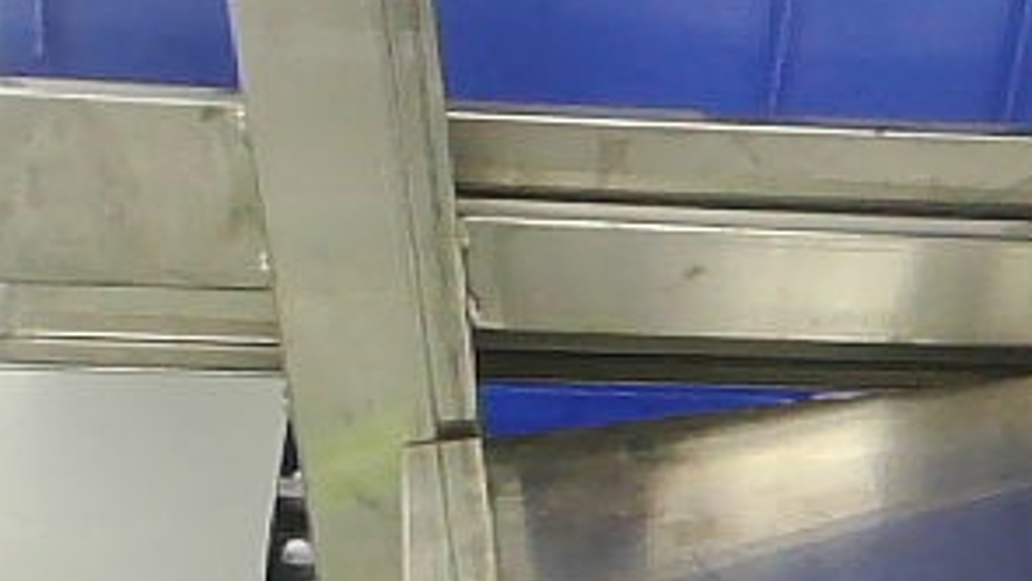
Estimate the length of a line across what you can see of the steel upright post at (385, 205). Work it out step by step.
Actual span ≈ 5.9 cm
Endpoints: (268, 222), (451, 196)
Apparent span = √((451 - 268)² + (222 - 196)²) = 185 px
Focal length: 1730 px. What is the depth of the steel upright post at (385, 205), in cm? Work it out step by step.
Distance from the camera = focal length · actual span / apparent span = 1730 · 5.9 / 185 = 55.2 cm
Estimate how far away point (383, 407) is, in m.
0.57
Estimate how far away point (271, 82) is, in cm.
53.5
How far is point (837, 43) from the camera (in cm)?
68.5
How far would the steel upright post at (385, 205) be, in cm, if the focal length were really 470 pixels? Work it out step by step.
Distance from the camera = focal length · actual span / apparent span = 470 · 5.9 / 185 = 15.0 cm
